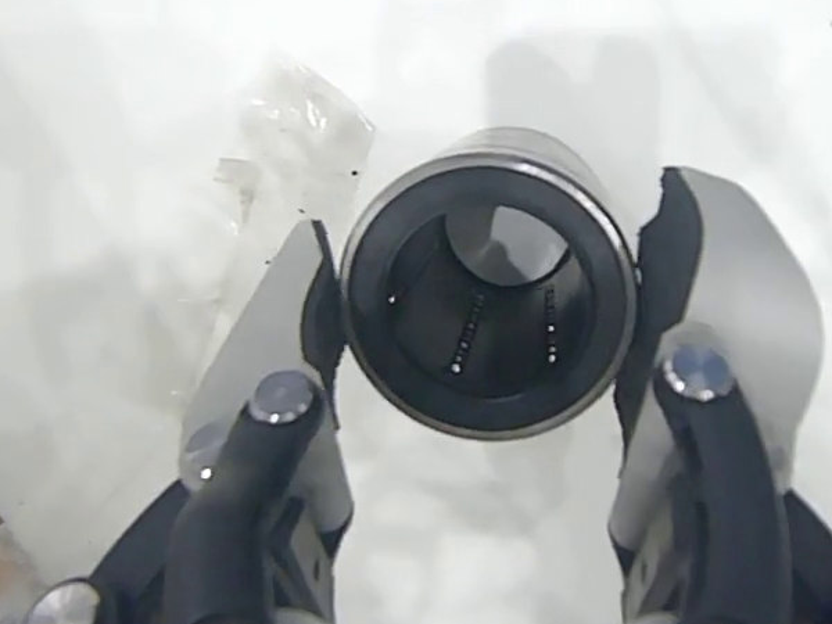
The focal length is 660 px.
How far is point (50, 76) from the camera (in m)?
0.182
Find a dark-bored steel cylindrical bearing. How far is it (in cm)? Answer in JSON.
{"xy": [483, 329], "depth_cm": 12.8}
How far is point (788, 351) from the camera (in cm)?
8.6
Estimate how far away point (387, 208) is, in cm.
10.3
